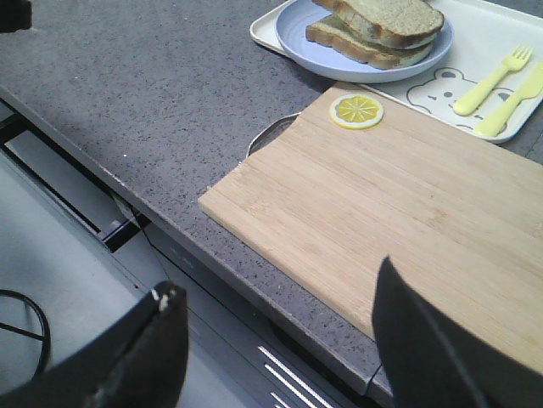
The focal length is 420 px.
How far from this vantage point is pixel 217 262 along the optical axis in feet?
1.241

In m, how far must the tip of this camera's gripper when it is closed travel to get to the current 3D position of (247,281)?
0.250

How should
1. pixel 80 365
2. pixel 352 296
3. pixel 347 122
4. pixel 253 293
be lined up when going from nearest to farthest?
pixel 80 365, pixel 352 296, pixel 253 293, pixel 347 122

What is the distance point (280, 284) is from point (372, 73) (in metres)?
0.262

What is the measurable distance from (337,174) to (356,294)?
0.127 m

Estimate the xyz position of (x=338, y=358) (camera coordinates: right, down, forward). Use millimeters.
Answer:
(52, 124, 317)

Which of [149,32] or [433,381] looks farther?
[149,32]

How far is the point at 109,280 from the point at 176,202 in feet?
3.484

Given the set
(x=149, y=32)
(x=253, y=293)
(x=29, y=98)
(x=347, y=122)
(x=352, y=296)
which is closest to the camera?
(x=352, y=296)

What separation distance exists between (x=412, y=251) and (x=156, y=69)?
41.5 centimetres

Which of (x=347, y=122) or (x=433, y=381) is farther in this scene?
(x=347, y=122)

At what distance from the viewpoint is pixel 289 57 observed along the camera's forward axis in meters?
0.567

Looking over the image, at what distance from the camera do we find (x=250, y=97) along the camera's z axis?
20.58 inches

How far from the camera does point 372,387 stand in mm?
311

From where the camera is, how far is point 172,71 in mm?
568

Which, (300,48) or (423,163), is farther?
(300,48)

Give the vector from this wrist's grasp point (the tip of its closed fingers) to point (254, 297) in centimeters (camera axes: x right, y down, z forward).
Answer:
(-1.6, 5.9, 25.0)

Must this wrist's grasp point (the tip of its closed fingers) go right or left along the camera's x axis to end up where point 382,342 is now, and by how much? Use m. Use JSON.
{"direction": "right", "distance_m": 0.026}

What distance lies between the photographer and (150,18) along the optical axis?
66.4 centimetres

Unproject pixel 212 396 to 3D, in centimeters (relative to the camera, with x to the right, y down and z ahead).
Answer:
(-14.4, 51.6, 107.5)

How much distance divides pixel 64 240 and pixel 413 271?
4.606ft

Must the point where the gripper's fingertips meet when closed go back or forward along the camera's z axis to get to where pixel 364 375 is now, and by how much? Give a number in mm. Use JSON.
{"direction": "forward", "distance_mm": 192}

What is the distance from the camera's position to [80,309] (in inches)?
51.23

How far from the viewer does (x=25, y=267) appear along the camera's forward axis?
1.410 m

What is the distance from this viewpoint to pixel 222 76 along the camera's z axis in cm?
55.5

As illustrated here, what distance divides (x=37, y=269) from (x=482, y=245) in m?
1.428

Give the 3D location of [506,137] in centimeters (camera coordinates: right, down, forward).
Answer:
(24.2, -5.8, 43.0)
